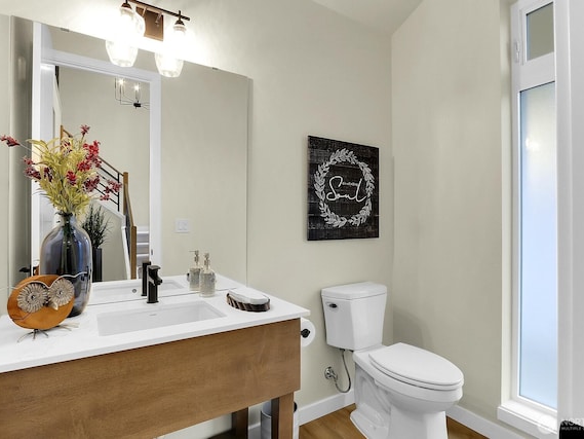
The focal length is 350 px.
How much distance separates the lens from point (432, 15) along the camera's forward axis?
2301 mm

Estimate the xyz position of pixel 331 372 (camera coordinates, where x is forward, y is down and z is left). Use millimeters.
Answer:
(2247, 975, -250)

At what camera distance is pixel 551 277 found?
1834 millimetres

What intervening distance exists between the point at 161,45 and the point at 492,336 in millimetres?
2317

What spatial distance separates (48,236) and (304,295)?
133 cm

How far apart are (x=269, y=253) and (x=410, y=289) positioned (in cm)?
111

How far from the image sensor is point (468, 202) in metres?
2.12

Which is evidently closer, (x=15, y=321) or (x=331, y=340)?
(x=15, y=321)

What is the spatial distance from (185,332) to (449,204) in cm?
179

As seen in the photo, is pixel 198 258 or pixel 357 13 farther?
pixel 357 13

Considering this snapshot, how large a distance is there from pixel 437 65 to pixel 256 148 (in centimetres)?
134

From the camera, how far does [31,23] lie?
1401 mm

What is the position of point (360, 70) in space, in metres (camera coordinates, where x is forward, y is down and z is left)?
(2.39, -1.01, -0.47)

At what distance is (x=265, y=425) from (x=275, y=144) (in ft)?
4.90

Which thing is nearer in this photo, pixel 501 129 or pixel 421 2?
pixel 501 129

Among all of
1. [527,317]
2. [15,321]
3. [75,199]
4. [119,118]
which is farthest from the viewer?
[527,317]

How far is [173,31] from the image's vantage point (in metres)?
1.66

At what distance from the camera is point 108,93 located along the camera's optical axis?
157 centimetres

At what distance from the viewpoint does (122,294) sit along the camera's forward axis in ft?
5.20

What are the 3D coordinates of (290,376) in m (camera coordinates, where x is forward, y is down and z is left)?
(1.36, 0.61, 0.00)

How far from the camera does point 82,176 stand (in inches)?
52.7

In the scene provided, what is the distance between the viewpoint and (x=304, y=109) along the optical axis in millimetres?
2136

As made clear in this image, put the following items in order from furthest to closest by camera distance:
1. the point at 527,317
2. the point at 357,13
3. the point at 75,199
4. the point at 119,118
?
the point at 357,13 > the point at 527,317 > the point at 119,118 > the point at 75,199
